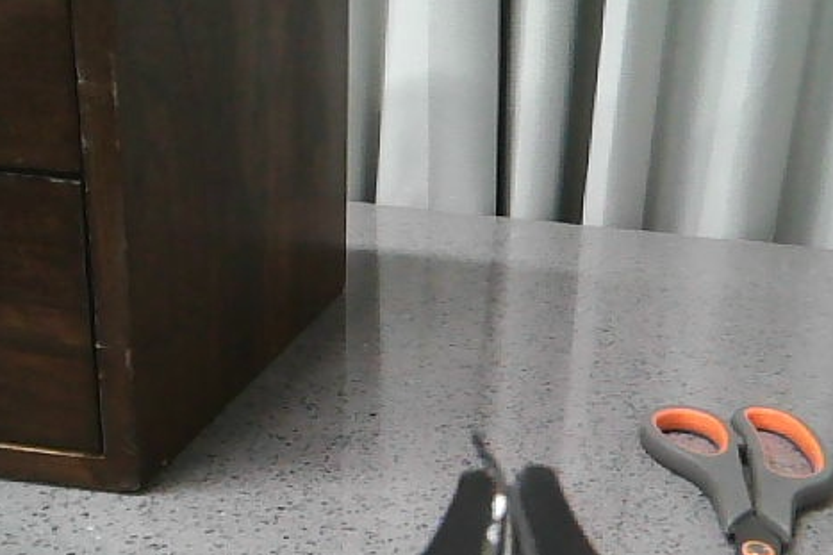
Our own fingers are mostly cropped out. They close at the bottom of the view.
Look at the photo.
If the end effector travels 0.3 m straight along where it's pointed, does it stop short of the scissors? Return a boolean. false
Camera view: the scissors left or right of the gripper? right
